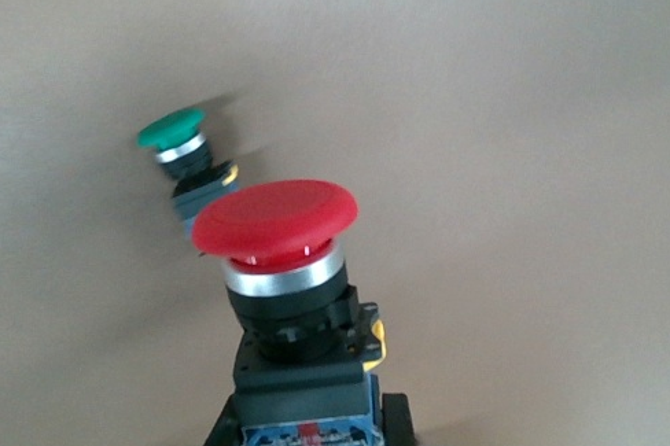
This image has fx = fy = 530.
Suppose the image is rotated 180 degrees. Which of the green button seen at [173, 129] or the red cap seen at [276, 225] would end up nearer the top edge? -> The red cap.
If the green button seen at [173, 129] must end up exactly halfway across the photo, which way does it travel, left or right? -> Right.
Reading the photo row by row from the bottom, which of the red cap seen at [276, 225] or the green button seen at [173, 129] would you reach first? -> The red cap.
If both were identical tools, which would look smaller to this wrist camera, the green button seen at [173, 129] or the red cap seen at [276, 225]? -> The green button.
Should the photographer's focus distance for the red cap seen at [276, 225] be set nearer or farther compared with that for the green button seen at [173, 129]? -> Nearer.
